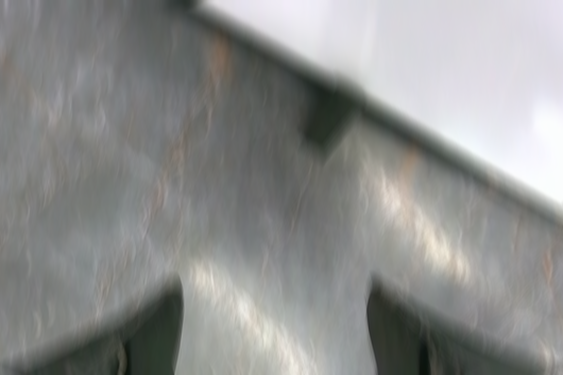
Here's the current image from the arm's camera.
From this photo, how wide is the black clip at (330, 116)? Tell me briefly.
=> Just about 1.4 cm.
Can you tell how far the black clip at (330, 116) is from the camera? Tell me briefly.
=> Around 16.1 cm.
